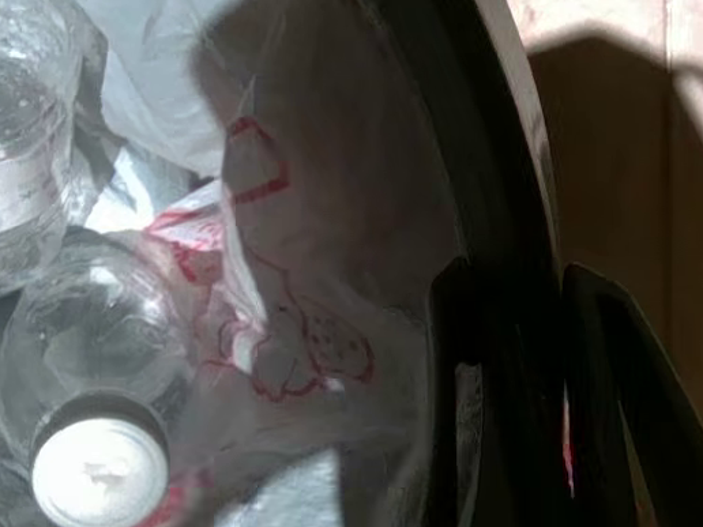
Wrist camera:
- Is the spot at pixel (657, 11) nearer to the point the photo was taken from than the spot at pixel (521, 165)? Write 1 for yes and 0 for no.
= 0
- please estimate depth for the spot at pixel (658, 140)
Report lengths in cm. A rough figure will do. Number only.
= 43
- How much distance separates the camera from the spot at pixel (566, 96)? Report lengths in cm. A rough figure will do. Number only.
= 43
- Give an estimate of the distance between the spot at pixel (658, 140) and the spot at pixel (521, 165). Report lengths in cm. A rough figure will do. Number only.
= 35
- Could you tell me how far apart the spot at pixel (657, 11) and the spot at pixel (566, 96) really are? Report lengths in cm. A rough figure will do. Number only.
= 6
